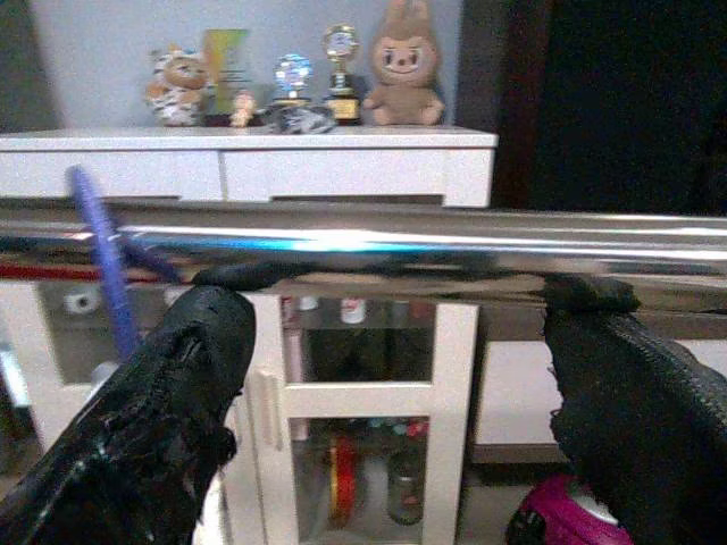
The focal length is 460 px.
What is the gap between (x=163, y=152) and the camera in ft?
1.961

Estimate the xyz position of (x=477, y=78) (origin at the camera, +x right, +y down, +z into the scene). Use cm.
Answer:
(21.6, -35.2, 87.1)

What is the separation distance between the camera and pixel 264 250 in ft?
0.308

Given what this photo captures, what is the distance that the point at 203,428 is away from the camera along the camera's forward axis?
0.229 feet

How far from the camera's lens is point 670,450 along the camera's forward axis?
0.064 m

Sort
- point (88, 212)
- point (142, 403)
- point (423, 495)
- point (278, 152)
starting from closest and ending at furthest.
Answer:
point (142, 403) → point (88, 212) → point (278, 152) → point (423, 495)

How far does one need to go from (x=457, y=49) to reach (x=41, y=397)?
938mm

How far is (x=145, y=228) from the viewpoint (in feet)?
0.312

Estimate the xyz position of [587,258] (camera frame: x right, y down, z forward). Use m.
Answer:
(0.042, -0.001, 0.087)

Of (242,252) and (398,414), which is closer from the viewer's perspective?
(242,252)

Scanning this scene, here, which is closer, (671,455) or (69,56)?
(671,455)

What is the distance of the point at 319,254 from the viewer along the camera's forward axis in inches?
3.71

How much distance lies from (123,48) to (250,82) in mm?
244

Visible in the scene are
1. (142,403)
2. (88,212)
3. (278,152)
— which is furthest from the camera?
(278,152)

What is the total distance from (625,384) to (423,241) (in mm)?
43

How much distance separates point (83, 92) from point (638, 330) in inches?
42.50

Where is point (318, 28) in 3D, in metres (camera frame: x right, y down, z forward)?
(-0.083, -0.441, 0.861)

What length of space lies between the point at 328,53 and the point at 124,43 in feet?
1.293

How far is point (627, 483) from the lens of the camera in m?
0.072

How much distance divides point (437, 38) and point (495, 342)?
1.873ft

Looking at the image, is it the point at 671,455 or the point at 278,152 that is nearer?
the point at 671,455

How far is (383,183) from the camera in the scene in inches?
24.39

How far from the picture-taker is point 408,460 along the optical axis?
33.29 inches
